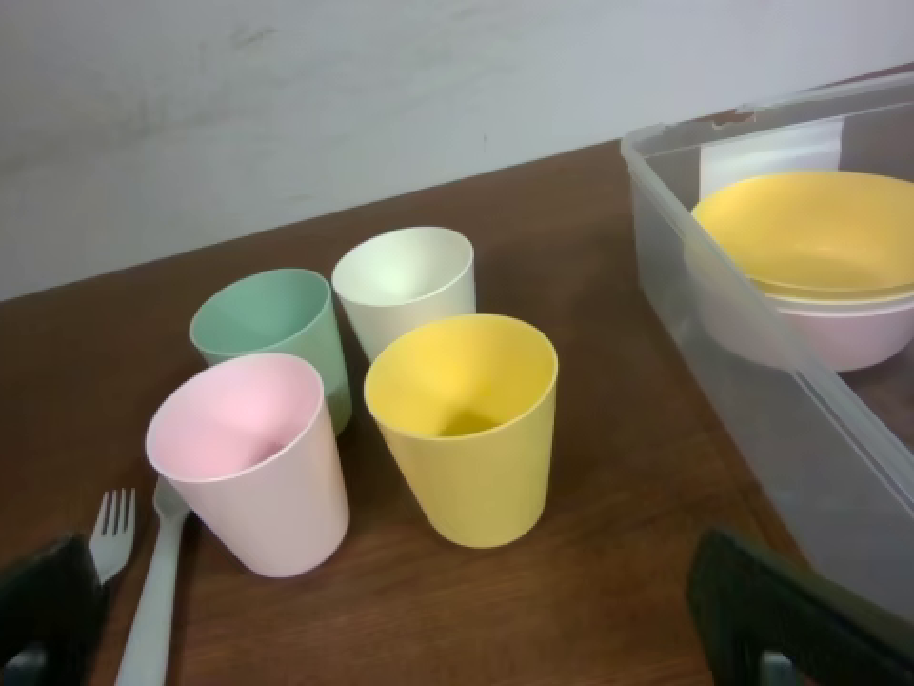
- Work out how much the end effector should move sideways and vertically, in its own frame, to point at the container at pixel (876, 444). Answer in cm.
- right: 13.4 centimetres, down: 2.9 centimetres
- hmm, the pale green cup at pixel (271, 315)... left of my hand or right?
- left
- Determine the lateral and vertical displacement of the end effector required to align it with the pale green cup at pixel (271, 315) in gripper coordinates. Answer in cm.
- left: 7.8 centimetres, down: 7.4 centimetres
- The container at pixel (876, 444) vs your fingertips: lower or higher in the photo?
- higher
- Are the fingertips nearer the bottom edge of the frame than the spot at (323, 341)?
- yes
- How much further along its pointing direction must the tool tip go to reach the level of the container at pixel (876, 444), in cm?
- ~7.2 centimetres
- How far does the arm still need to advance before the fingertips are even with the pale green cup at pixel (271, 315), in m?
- ~0.266 metres
